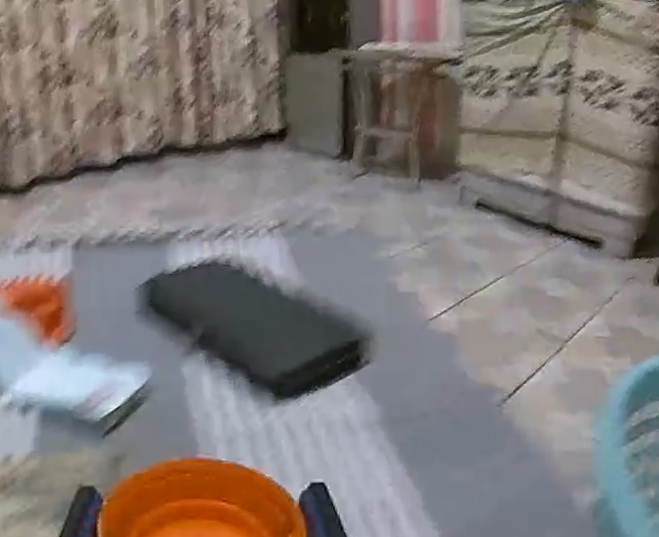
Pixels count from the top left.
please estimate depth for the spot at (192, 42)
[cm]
About 275.0 cm.

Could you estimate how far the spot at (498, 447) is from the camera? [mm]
About 299 mm.

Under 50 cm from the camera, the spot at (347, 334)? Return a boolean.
True

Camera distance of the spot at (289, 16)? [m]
About 2.933 m.

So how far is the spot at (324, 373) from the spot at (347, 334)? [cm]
About 3.4 cm.

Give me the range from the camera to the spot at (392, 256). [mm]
About 1841 mm.

